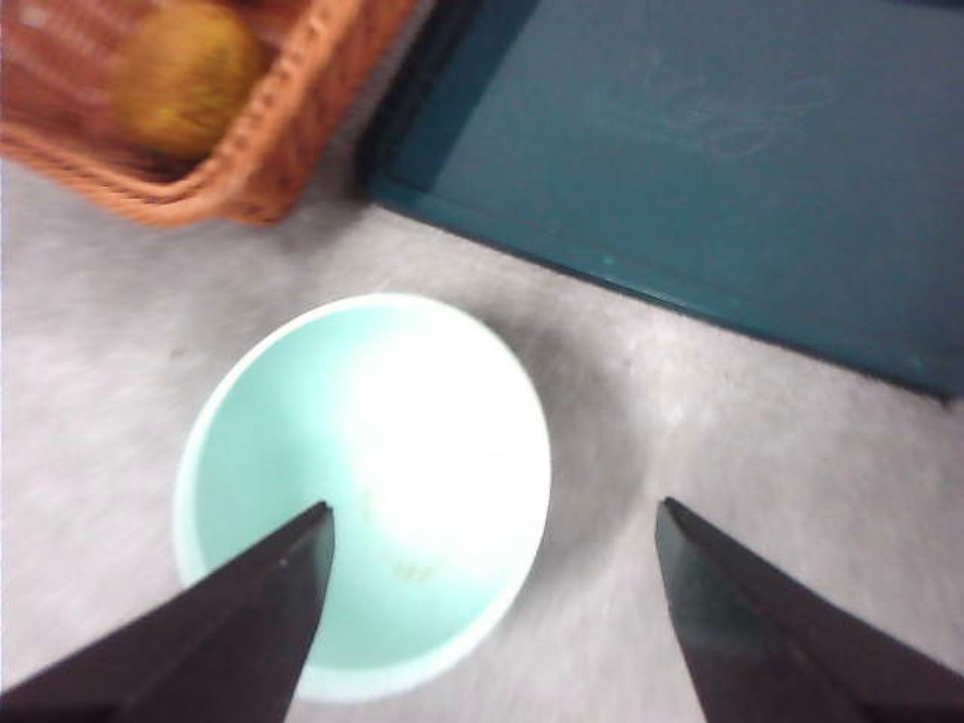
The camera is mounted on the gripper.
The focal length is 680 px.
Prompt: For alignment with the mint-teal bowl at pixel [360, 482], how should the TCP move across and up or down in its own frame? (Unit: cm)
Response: Go 5.2 centimeters left and 6.7 centimeters down.

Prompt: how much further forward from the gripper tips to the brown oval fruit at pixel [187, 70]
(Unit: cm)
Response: That'd be 22.4 centimeters.

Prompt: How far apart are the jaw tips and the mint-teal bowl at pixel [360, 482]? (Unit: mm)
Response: Approximately 150 millimeters.

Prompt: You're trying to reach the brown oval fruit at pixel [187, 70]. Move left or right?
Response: Left, judging by the image.

